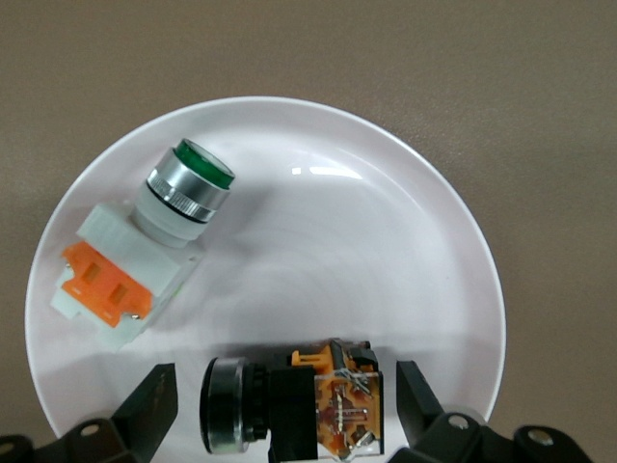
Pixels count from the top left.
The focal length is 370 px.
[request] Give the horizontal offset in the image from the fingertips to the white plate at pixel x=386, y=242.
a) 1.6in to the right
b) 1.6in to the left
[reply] a
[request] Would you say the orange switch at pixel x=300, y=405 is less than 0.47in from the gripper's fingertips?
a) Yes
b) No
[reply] b
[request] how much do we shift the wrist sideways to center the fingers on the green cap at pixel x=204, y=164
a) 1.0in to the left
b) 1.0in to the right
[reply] a
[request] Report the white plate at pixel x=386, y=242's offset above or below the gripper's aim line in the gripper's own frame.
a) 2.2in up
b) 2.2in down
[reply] a
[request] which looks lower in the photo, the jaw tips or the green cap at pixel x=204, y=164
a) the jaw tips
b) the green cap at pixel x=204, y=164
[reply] a
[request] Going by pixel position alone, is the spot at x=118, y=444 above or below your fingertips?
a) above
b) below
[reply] b
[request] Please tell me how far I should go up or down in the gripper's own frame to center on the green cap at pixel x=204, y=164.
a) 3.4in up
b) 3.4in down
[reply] a
